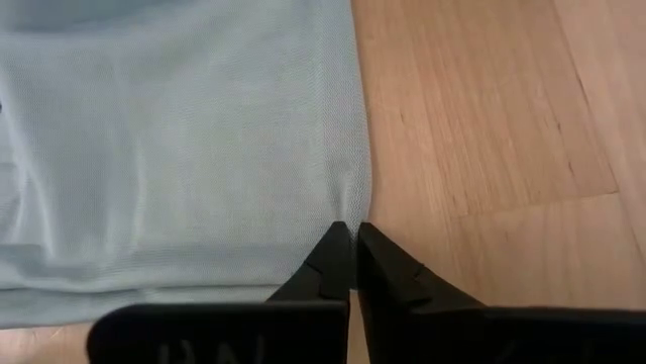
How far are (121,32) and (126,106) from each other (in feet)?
0.115

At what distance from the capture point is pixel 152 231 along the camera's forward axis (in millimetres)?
127

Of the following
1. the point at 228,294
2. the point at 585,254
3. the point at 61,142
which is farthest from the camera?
the point at 61,142

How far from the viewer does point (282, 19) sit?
12.0 cm

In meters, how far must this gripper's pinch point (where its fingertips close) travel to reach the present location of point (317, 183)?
0.024

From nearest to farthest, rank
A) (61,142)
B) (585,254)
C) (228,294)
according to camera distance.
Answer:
1. (585,254)
2. (228,294)
3. (61,142)

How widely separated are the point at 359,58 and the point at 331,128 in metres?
0.026

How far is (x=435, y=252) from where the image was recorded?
0.313ft

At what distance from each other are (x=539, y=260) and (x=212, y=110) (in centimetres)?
11.9

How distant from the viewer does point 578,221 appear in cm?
8.6

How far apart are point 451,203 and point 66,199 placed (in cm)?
15.3

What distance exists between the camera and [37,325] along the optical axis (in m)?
0.132

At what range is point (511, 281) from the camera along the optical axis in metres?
0.089

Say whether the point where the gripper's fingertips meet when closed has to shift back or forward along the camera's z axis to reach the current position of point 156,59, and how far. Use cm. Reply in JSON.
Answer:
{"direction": "forward", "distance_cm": 2.6}

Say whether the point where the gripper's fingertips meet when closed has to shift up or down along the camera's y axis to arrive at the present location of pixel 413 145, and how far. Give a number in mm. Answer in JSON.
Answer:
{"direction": "up", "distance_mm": 32}

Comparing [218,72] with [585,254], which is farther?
[218,72]

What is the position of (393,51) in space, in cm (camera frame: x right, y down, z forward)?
(2.2, -4.4, 10.8)

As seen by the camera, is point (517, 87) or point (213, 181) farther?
point (213, 181)

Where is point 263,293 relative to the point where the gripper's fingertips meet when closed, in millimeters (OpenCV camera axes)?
(-31, 18, 3)

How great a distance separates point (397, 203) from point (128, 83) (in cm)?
12.3

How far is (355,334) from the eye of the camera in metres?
0.099

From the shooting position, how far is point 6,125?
14.6cm

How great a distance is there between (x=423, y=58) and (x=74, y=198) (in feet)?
0.492

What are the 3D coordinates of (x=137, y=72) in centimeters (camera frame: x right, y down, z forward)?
(-8.0, -4.8, 13.8)

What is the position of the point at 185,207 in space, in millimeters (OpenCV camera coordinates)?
(-54, 9, 125)

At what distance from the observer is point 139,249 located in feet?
0.416

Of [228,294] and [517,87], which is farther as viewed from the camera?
[228,294]
